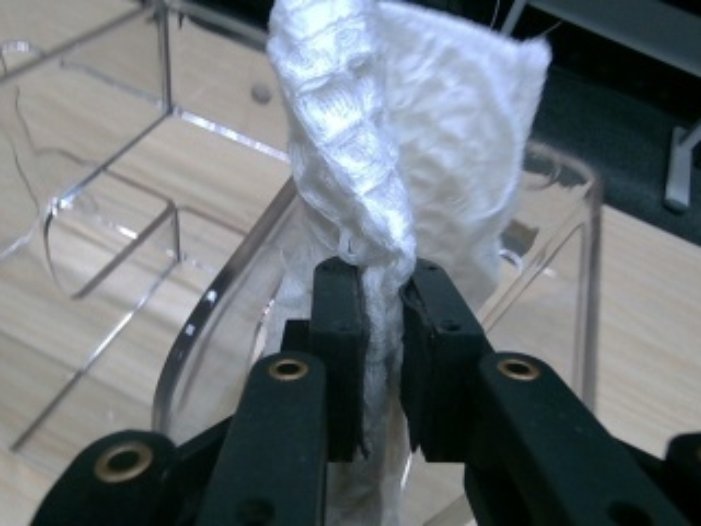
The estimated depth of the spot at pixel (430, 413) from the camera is 7.7 centimeters.
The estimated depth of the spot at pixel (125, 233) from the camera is 27.0 centimeters.
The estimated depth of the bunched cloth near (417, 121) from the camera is 11.6 centimeters.
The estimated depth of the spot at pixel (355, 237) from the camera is 9.6 centimeters.
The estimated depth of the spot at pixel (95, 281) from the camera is 24.7 centimeters.
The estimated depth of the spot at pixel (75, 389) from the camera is 21.1 centimeters.
